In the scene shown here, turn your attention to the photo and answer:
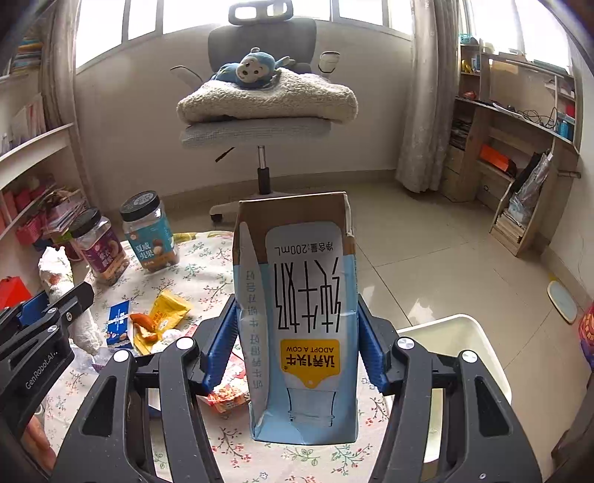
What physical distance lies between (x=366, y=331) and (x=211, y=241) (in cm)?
49.4

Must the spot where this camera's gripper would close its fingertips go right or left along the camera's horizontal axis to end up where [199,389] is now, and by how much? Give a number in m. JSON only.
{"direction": "left", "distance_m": 0.033}

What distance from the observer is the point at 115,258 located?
410mm

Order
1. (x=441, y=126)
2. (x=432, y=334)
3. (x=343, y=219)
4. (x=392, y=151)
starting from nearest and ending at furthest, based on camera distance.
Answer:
(x=343, y=219), (x=432, y=334), (x=441, y=126), (x=392, y=151)

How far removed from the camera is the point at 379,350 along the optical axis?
0.073 meters

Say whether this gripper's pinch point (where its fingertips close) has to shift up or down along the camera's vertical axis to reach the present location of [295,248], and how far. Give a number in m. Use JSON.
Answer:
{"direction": "up", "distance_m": 0.034}

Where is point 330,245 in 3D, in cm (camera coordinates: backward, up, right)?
(-9.5, -0.1, 1.4)

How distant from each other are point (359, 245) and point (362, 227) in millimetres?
136

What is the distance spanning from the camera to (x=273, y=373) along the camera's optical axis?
3.54 inches

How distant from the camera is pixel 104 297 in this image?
14.49 inches

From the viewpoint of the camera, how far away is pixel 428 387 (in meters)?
0.049

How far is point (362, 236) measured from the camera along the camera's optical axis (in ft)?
3.215

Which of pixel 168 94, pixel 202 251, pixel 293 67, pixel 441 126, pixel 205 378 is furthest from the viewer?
pixel 441 126

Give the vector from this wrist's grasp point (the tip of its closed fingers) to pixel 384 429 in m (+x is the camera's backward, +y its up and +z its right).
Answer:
(-0.072, -0.199, 0.109)

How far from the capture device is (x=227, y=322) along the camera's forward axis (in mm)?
90

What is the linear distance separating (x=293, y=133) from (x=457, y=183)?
122.0cm

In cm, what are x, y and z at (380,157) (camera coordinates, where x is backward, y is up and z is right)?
(-139.7, 57.3, 56.2)

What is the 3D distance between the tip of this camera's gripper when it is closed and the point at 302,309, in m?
0.037

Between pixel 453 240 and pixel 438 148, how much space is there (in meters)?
0.605

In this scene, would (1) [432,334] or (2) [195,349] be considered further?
(1) [432,334]

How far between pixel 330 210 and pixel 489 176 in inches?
71.89

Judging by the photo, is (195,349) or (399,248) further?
(399,248)

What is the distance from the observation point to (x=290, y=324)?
3.67 inches

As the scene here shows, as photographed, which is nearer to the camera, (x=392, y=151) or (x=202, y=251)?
(x=202, y=251)

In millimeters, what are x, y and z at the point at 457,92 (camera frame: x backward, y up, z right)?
(-1103, 1116, 1195)

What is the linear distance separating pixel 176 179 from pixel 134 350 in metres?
1.131

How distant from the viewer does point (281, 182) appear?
4.432 ft
